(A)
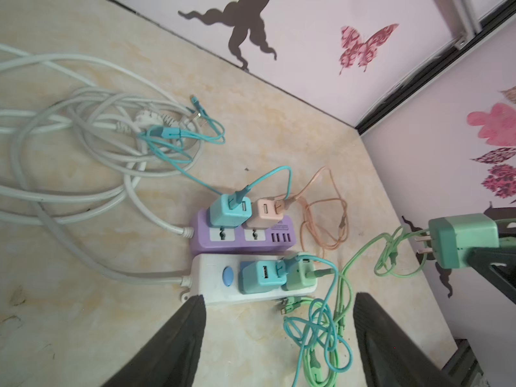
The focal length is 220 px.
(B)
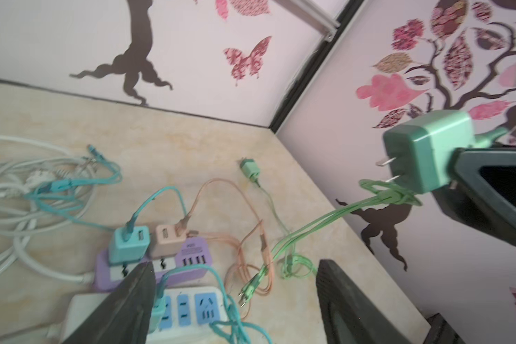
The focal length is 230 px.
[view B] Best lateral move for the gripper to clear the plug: right.
